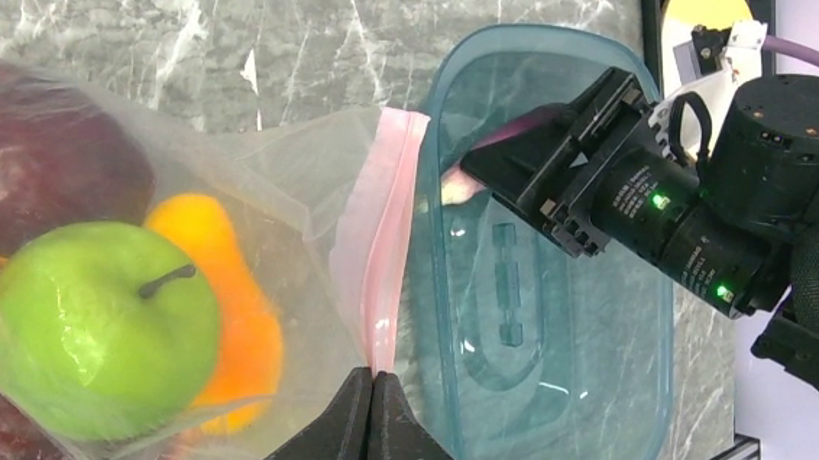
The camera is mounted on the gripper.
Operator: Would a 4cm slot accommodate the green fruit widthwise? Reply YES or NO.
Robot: NO
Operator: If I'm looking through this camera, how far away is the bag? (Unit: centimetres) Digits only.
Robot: 21.9
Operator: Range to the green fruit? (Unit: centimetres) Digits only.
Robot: 19.6
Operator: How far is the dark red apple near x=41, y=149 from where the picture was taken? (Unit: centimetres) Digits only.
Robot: 25.8
